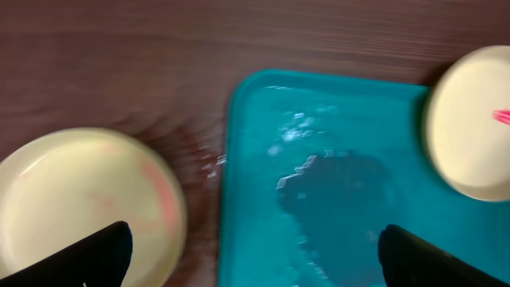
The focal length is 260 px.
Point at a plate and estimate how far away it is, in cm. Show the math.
Pixel: (468, 115)
Edges: (468, 55), (468, 195)
Span in the image = 195 − 55 = 140 px
Physical span ≈ 16.9 cm
Distance = focal length × physical span / span in the image = 260 × 16.9 / 140 = 31.4 cm
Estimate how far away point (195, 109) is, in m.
0.29
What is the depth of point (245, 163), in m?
0.29
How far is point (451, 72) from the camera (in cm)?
29.6
